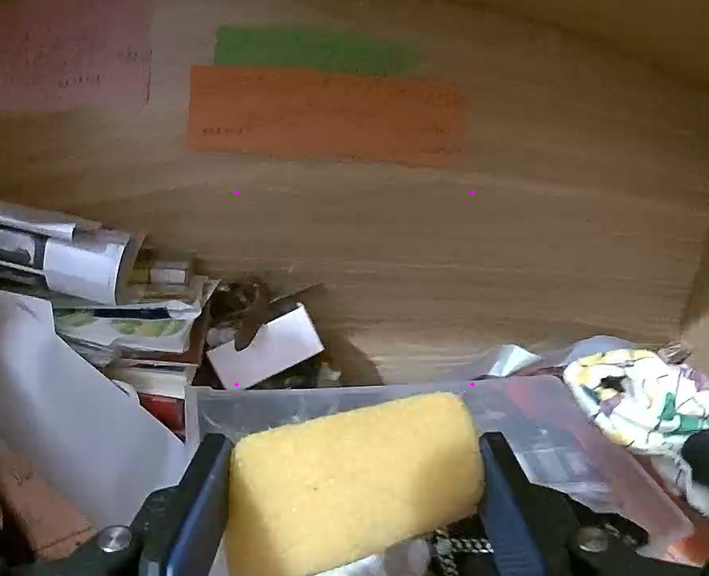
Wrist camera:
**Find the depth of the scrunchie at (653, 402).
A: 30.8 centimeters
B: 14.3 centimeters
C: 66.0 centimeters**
B

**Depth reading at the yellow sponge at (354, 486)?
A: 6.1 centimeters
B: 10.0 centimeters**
B

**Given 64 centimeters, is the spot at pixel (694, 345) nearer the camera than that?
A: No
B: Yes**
B

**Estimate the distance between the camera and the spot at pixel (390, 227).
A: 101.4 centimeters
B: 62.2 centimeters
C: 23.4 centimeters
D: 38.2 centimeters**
D

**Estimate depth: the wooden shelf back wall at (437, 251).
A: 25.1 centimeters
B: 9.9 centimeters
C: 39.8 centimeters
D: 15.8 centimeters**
C

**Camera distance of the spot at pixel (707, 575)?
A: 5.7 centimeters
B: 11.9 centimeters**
A

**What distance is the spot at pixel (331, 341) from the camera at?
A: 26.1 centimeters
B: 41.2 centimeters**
B

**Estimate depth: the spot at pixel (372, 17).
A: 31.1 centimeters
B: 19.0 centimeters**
A

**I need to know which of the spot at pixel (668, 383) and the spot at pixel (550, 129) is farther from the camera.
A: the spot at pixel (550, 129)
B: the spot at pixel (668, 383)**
A

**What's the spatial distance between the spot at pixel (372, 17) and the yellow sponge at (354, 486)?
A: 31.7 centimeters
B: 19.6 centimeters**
A

